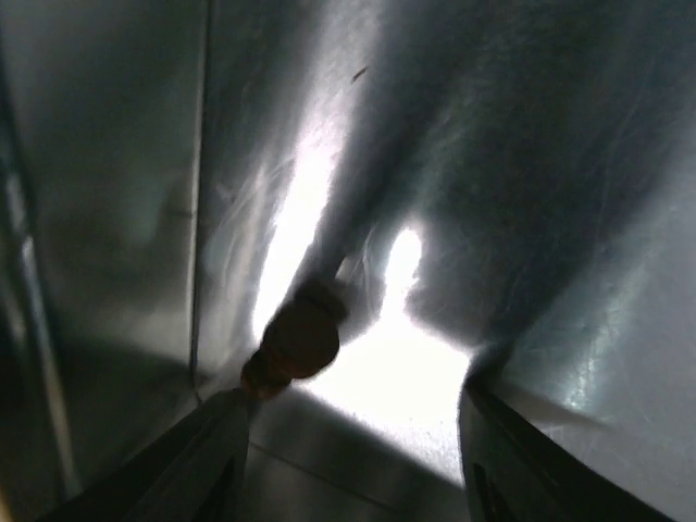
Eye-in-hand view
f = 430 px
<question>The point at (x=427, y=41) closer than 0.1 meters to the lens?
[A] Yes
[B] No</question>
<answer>[A] Yes</answer>
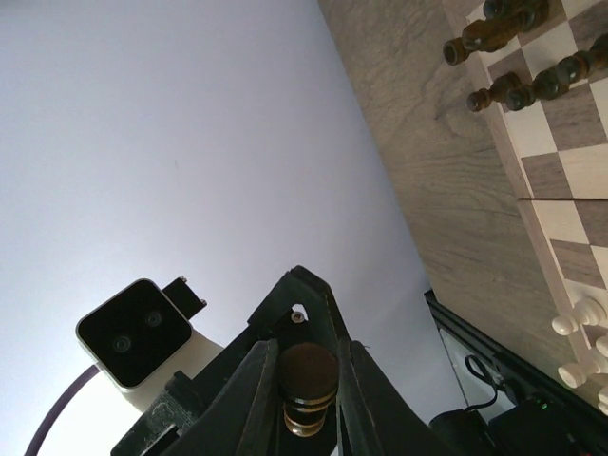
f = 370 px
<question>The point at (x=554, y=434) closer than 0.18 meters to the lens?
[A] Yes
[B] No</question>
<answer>[B] No</answer>
